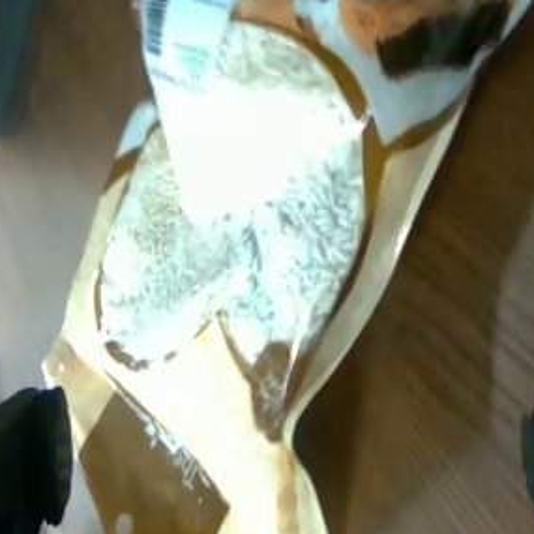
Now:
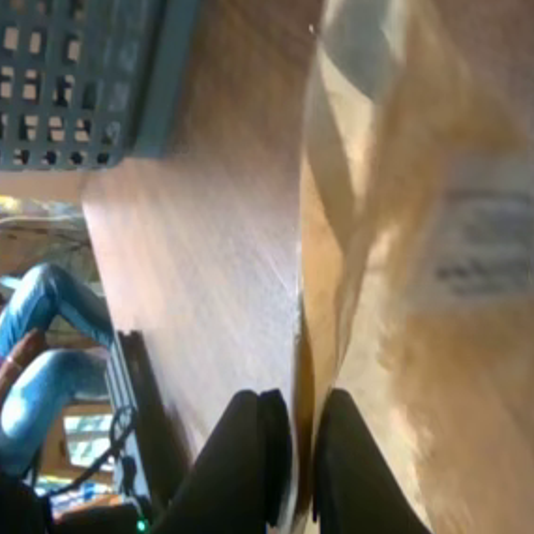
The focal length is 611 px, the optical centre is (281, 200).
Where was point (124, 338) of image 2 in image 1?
out of view
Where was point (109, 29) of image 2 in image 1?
out of view
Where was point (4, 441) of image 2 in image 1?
out of view
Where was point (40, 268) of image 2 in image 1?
out of view
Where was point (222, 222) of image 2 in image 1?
[71, 238]
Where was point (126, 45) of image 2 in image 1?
out of view
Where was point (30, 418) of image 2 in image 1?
out of view
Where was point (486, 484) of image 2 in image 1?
out of view
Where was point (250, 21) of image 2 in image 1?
out of view
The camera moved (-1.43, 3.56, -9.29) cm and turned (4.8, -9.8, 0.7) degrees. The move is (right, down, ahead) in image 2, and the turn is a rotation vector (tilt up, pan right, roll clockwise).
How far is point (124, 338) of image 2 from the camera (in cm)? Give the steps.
Match in image 1: out of view, so can't triangulate
Depth by eye: about 59.1 cm
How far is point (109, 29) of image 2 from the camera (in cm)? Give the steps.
Match in image 1: out of view, so can't triangulate
Depth by eye: about 48.2 cm
